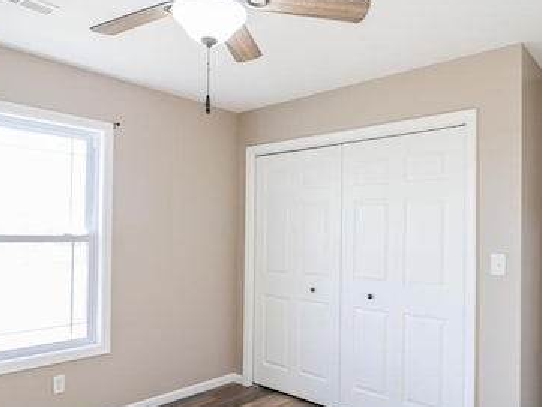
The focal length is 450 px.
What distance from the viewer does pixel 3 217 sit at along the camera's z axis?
2805mm

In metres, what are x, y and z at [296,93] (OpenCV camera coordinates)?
(0.20, -0.87, 3.71)

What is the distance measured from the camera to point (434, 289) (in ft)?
9.71

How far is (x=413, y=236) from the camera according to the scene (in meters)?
3.08

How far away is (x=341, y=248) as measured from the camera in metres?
3.48

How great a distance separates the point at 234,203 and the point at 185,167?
2.10 feet

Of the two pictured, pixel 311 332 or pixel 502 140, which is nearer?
pixel 502 140

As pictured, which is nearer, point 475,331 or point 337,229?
point 475,331

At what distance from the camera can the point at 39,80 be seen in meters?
2.97

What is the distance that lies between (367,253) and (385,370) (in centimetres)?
85

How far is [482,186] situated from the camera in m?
2.79

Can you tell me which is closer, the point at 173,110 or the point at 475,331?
the point at 475,331

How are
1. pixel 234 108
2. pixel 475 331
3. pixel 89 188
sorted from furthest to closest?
pixel 234 108, pixel 89 188, pixel 475 331

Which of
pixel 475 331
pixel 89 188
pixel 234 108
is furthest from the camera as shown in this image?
pixel 234 108

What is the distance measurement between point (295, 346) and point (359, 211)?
4.21ft

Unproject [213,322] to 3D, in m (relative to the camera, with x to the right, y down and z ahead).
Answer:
(-0.51, 1.06, 3.96)

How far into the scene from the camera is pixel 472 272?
2771 mm

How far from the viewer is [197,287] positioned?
12.6ft

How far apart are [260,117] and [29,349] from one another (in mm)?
2579

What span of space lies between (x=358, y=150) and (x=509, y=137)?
1.04m

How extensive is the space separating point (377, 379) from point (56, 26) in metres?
3.03

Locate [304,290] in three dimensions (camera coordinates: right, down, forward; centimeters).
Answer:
(28, 73, 372)

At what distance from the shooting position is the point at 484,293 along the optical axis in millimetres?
2724
